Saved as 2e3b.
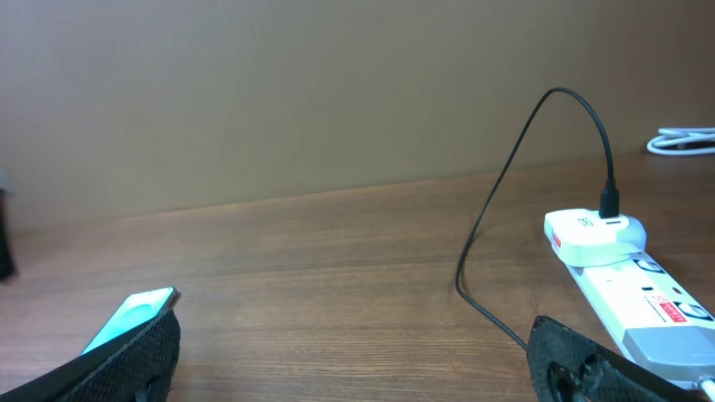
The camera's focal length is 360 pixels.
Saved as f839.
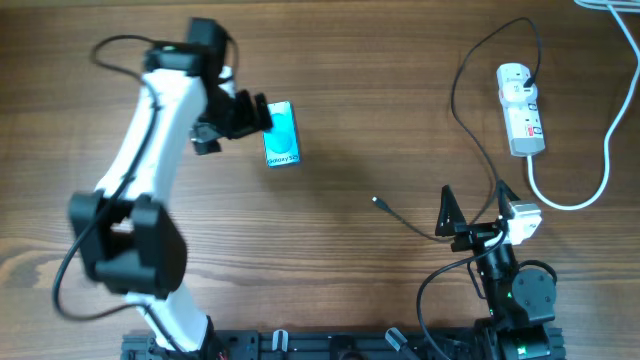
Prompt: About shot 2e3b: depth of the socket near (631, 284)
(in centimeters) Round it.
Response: 29 centimetres.

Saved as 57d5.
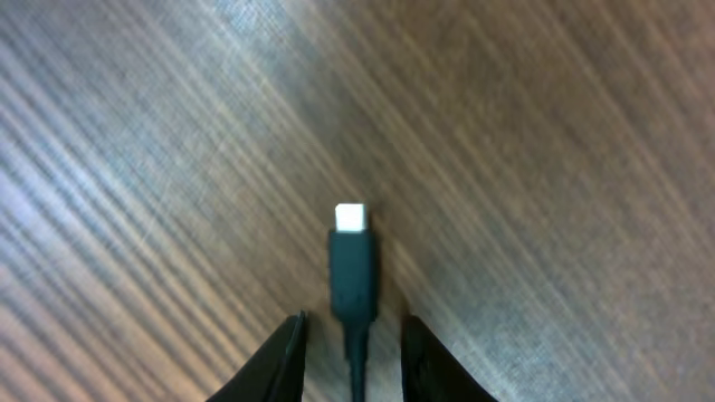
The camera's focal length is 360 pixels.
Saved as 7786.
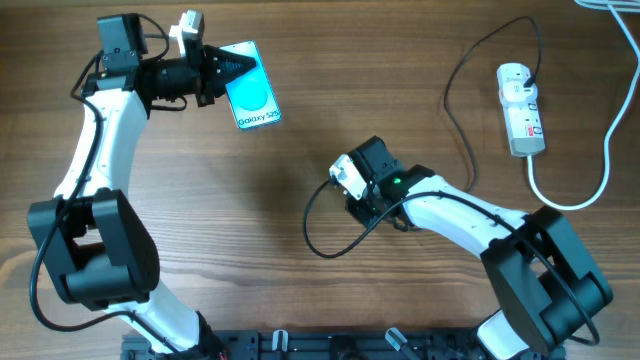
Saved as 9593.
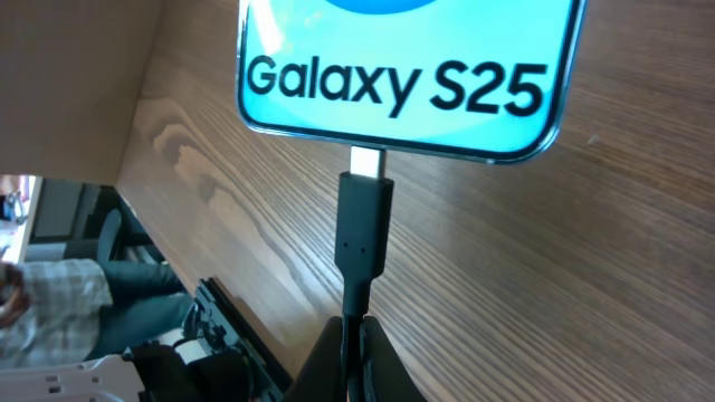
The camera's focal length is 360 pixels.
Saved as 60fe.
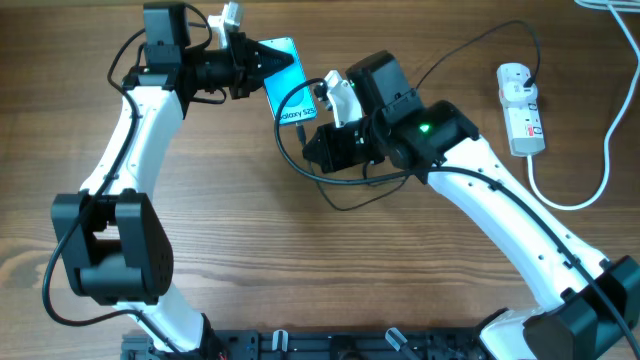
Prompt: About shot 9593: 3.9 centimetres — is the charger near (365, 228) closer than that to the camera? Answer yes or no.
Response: No.

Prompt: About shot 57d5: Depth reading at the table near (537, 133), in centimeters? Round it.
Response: 9 centimetres.

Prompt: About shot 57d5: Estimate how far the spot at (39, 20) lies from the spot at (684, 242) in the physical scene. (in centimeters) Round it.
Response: 17 centimetres.

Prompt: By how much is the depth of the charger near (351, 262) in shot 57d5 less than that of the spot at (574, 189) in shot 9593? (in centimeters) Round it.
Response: 17 centimetres.

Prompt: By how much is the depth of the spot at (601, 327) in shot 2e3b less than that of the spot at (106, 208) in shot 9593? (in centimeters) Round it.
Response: 175 centimetres.

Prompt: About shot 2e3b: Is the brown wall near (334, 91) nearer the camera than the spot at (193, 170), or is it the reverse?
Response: The brown wall near (334, 91).

